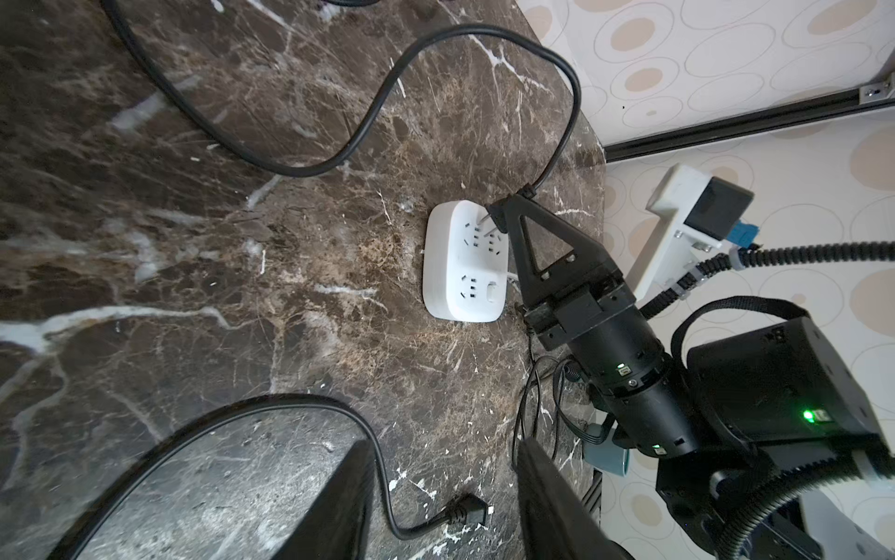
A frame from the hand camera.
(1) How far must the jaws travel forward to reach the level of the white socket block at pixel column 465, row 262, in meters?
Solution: Something like 0.18 m.
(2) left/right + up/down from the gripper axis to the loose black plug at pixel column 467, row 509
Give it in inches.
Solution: The gripper should go 1 in to the right and 9 in down.
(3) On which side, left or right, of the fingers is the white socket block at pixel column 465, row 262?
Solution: Confirmed: right.
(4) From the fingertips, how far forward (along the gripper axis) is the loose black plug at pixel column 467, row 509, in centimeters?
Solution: Around 11 cm forward.
